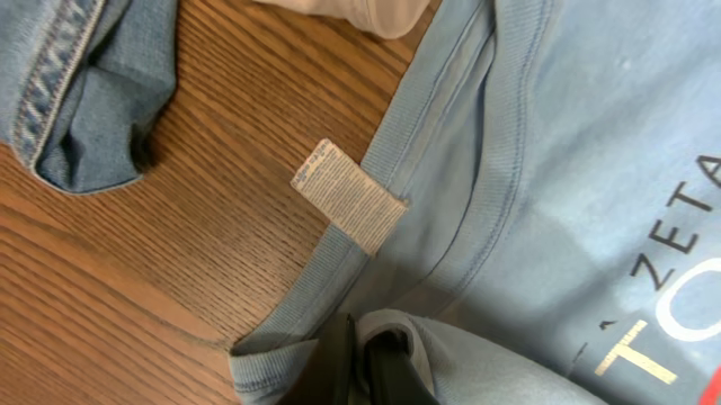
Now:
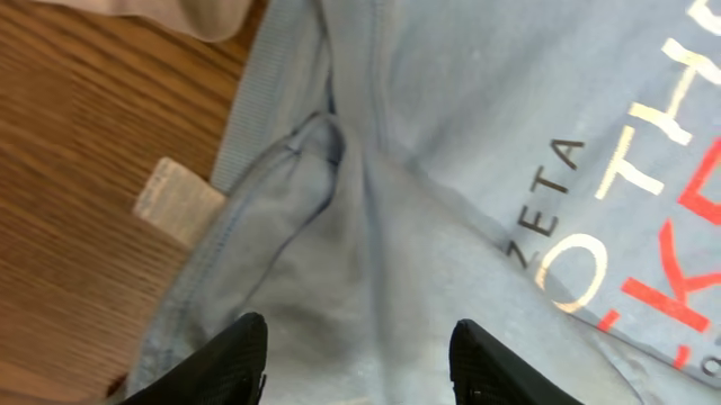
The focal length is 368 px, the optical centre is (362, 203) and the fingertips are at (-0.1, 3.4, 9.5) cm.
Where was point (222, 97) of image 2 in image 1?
[381, 89]
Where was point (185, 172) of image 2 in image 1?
[339, 154]
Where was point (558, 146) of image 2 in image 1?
[704, 163]
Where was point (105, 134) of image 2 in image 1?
[277, 112]
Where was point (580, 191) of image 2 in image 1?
out of view
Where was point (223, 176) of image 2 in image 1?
[372, 160]
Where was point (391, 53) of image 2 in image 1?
[544, 58]
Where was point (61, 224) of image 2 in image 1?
[229, 186]
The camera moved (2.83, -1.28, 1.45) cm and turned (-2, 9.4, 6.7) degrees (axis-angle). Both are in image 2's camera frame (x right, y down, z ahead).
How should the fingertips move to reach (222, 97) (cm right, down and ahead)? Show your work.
Match in image 1: (381, 89)
Lens distortion: small
Without the rotation = (381, 89) rotated by (2, -9.4, -6.7) degrees = (306, 76)
Disparity in x = 306 − 222 = 84 px
Pixels from centre = 306 − 362 = -56 px
Depth = (focal length × move right − pixels from centre × move ahead) / disparity = (368 × 2.83 − (-56) × 1.45) / 84 = (1041.44 − (-81.2)) / 84 = 1122.64 / 84 = 13.4 cm
Right of the camera = (x − centre x) × depth / focal length = (222 − 362) × 13.4 / 368 = -5.1 cm
Down from the camera = (y − centre y) × depth / focal length = (97 − 203) × 13.4 / 368 = -3.9 cm
Offset = (right, down, depth) − fingertips = (-5.1, -3.9, 13.4) − (-0.1, 3.4, 9.5) = (-5.0, -7.3, 3.9) cm
Would the fingertips close on that exact spot? no
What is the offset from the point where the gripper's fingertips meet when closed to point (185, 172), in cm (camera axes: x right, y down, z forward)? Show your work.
Match in image 1: (339, 154)
Lens distortion: small
Without the rotation = (339, 154) rotated by (2, -9.4, -6.7) degrees = (270, 146)
Disparity in x = 270 − 185 = 85 px
Pixels from centre = 270 − 362 = -92 px
Depth = (focal length × move right − pixels from centre × move ahead) / disparity = (368 × 2.83 − (-92) × 1.45) / 85 = (1041.44 − (-133.4)) / 85 = 1174.84 / 85 = 13.8 cm
Right of the camera = (x − centre x) × depth / focal length = (185 − 362) × 13.8 / 368 = -6.6 cm
Down from the camera = (y − centre y) × depth / focal length = (172 − 203) × 13.8 / 368 = -1.2 cm
Offset = (right, down, depth) − fingertips = (-6.6, -1.2, 13.8) − (-0.1, 3.4, 9.5) = (-6.5, -4.6, 4.3) cm
Would the fingertips close on that exact spot? no
